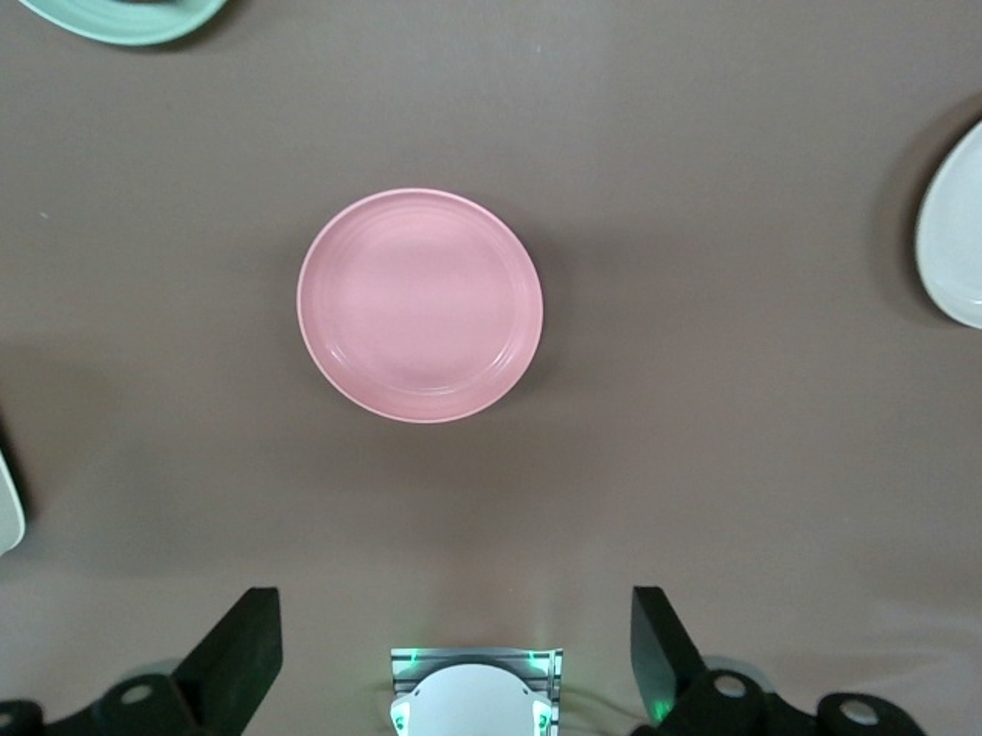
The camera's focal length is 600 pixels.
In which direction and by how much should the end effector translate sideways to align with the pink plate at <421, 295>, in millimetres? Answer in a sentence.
The left/right gap between the gripper fingers and the pink plate at <421, 295> measures 53 millimetres left.
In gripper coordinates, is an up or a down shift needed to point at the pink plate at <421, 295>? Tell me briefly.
Shift up.
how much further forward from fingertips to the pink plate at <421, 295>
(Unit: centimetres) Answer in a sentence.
The approach-axis offset between the TCP and the pink plate at <421, 295> is 34.6 centimetres.
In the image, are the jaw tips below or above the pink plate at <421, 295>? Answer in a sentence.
The jaw tips appear below the pink plate at <421, 295> in the image.
